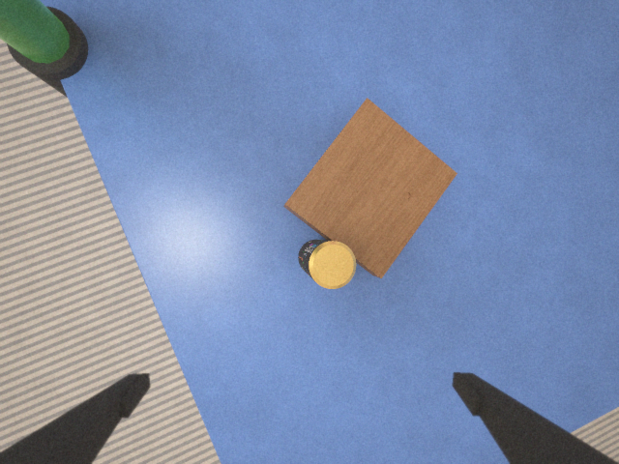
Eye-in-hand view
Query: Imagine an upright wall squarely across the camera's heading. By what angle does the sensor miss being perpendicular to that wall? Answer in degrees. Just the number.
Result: 7
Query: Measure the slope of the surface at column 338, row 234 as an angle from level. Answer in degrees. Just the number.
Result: 0
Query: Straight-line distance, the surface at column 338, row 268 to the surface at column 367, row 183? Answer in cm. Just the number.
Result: 16
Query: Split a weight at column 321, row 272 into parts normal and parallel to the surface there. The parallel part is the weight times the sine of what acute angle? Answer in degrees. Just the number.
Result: 0
